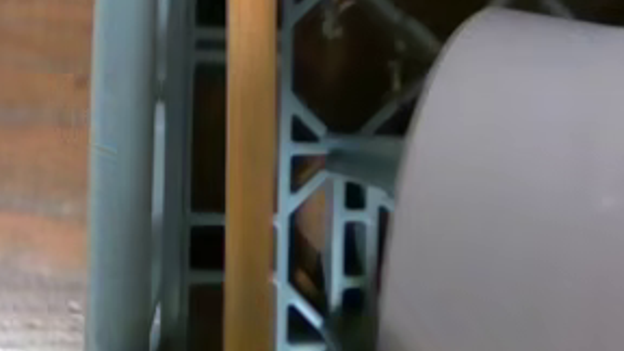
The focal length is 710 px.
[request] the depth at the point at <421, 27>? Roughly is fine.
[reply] roughly 21 cm
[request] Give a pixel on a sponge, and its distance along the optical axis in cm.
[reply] I can't spot any sponge.
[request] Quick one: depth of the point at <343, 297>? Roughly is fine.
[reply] roughly 20 cm
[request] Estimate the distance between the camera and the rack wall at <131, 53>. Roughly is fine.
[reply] roughly 11 cm
